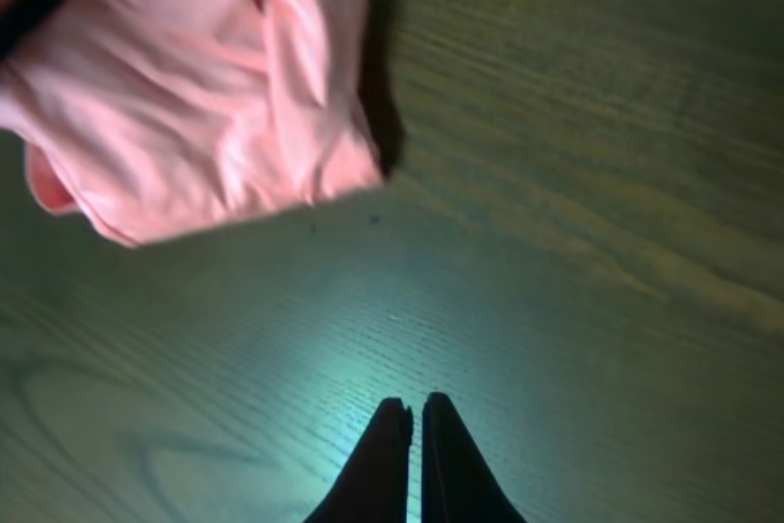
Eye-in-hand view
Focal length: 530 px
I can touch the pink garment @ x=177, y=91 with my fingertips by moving 0.125 metres to the left, 0.030 metres up and 0.209 metres forward.
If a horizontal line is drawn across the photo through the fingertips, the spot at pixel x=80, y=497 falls below it.
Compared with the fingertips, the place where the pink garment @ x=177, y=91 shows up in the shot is higher.
